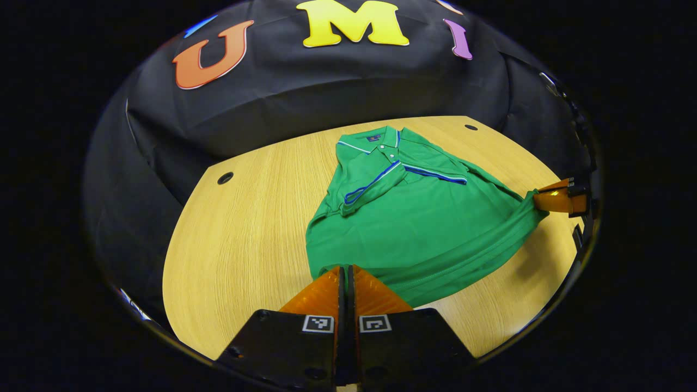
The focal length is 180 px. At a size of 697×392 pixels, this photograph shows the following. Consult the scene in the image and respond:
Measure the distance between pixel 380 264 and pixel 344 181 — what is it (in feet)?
0.54

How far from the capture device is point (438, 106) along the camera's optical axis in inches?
20.26

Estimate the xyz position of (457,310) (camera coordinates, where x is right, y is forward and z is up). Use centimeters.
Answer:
(12.5, 12.9, -14.4)

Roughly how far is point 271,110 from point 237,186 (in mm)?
274

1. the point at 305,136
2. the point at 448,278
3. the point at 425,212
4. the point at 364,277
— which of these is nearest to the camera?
the point at 364,277

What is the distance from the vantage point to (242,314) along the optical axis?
0.486 ft

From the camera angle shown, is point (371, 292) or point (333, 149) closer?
point (371, 292)

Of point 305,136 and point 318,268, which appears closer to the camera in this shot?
point 318,268

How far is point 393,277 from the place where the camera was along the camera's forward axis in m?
0.17

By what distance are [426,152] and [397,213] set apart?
208mm

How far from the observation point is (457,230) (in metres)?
0.20

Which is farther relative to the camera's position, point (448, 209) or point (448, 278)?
point (448, 209)

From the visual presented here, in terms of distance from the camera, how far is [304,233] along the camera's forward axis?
0.24 m

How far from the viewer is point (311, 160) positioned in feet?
1.26

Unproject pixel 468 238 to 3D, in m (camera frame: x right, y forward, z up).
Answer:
(0.166, 0.193, -0.061)

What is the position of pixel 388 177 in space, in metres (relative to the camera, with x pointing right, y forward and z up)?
(0.068, 0.279, 0.040)

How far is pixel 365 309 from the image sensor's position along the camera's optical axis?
3.18 inches

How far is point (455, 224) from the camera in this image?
212mm

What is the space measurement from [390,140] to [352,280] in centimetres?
37.7

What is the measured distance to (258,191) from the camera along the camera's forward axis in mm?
324

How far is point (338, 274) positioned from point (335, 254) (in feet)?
0.26

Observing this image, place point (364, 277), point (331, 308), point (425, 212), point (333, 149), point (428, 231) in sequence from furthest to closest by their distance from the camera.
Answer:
point (333, 149) > point (425, 212) > point (428, 231) > point (364, 277) > point (331, 308)

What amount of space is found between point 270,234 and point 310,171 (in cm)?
17.3
